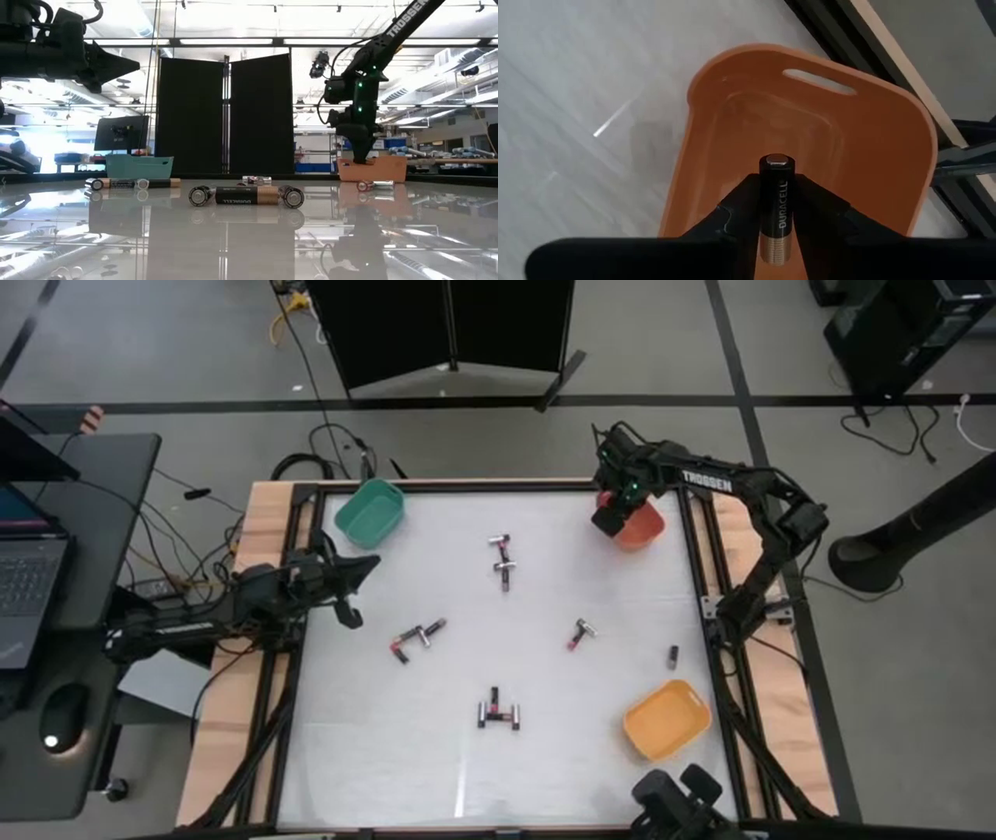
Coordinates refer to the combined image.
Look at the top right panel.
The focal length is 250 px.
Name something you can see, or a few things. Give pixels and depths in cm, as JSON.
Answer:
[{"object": "black-and-copper battery", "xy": [775, 205], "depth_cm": 9.2}, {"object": "orange bin", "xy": [871, 178], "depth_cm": 13.1}]

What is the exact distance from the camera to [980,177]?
0.153m

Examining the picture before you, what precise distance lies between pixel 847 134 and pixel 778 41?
6.8 centimetres

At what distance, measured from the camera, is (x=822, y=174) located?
0.158 meters

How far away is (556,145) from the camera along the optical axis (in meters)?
0.137

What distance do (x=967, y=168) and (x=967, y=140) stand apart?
2.5 cm

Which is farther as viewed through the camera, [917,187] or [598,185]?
[598,185]

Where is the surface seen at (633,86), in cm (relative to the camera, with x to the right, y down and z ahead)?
(-6.4, -3.0, 13.9)

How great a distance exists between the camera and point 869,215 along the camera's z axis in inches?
5.02

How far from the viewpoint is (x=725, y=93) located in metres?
0.140

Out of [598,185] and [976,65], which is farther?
[976,65]

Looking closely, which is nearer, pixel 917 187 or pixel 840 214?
pixel 840 214

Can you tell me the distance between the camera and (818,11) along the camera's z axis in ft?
0.445

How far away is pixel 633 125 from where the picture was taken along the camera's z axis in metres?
0.142

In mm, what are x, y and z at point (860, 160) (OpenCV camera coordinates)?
(62, 11, 141)

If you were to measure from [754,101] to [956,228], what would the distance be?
175mm

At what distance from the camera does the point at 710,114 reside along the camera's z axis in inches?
5.50

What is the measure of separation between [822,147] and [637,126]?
0.357ft
